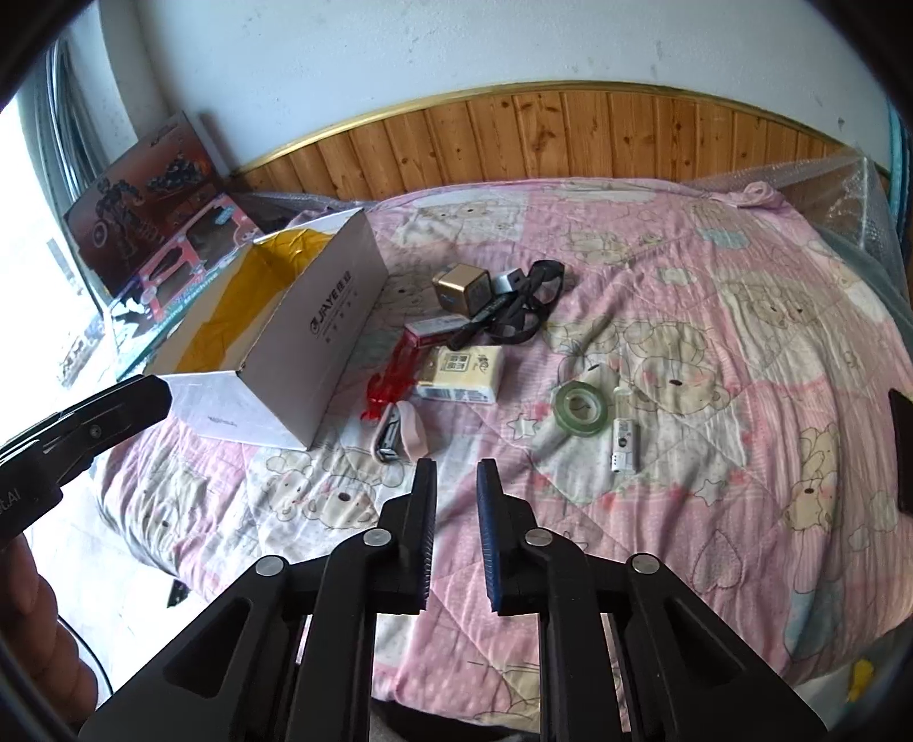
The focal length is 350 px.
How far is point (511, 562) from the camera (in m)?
0.073
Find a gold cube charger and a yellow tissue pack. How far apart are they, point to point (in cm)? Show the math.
Gold cube charger: at (461, 288), depth ≈ 38.3 cm
Yellow tissue pack: at (462, 374), depth ≈ 32.5 cm
Offset across the image ≈ 9.7 cm
Depth offset = 38.3 - 32.5 = 5.8 cm
Total distance = √(offset across the image² + depth offset²) = √(9.7² + 5.8²) = 11.3 cm
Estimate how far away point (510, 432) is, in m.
0.302
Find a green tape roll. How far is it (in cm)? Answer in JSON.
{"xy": [580, 408], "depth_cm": 29.6}
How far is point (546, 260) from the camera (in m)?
0.421
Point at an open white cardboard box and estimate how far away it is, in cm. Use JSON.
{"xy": [337, 325], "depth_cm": 39.2}
